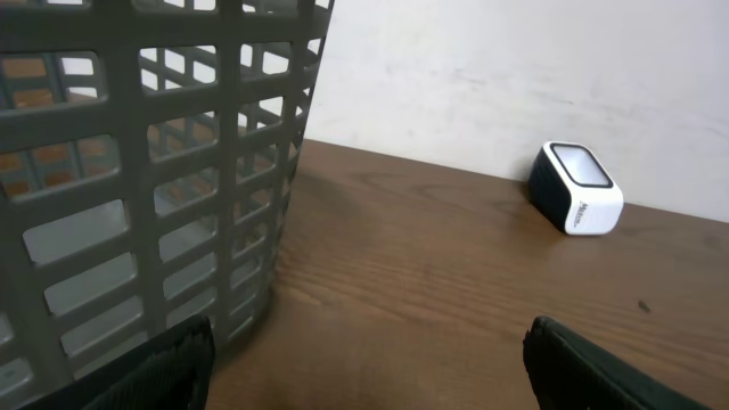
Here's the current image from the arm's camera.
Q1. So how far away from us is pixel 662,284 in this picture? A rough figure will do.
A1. approximately 43 centimetres

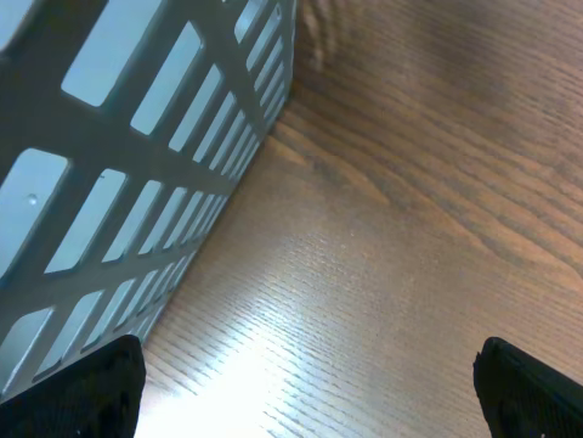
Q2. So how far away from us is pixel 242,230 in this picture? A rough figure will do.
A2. approximately 28 centimetres

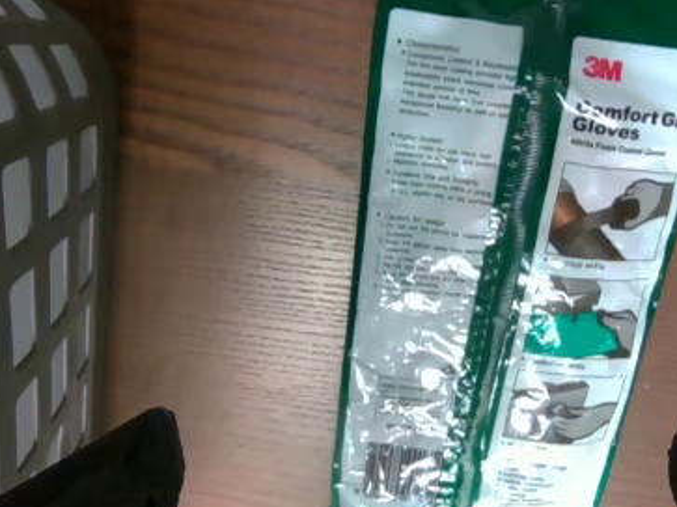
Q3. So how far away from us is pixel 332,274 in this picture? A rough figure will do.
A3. approximately 27 centimetres

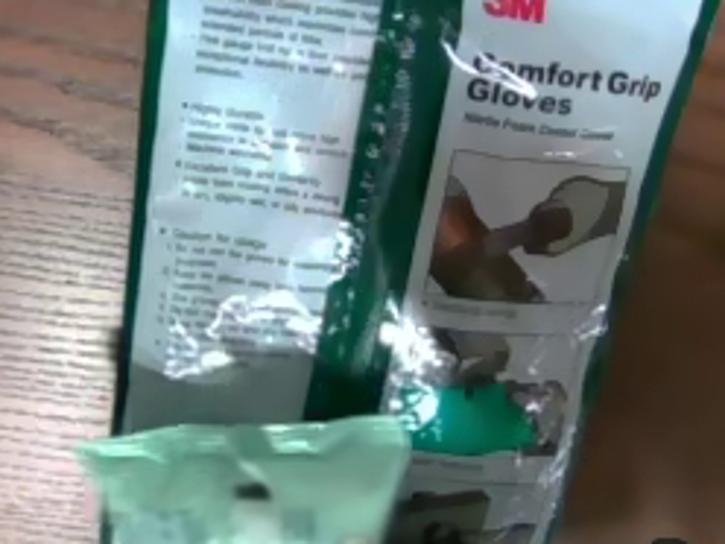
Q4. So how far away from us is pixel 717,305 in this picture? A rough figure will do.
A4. approximately 29 centimetres

